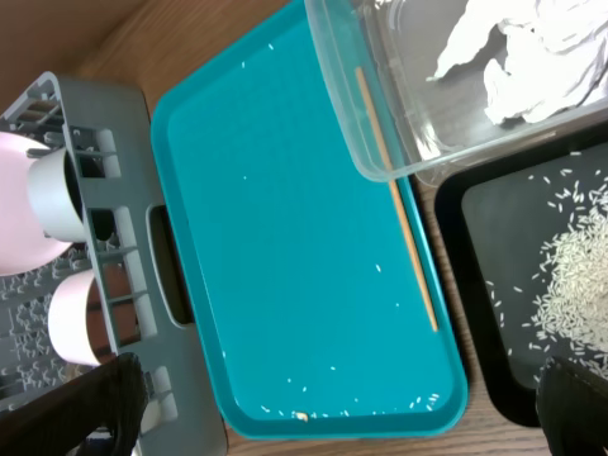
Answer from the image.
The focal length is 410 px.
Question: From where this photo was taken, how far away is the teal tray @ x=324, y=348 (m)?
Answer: 0.414 m

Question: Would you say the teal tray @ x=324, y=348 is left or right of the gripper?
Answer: Left

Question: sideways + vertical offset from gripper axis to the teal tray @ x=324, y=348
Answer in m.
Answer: Left by 0.017 m, down by 0.213 m

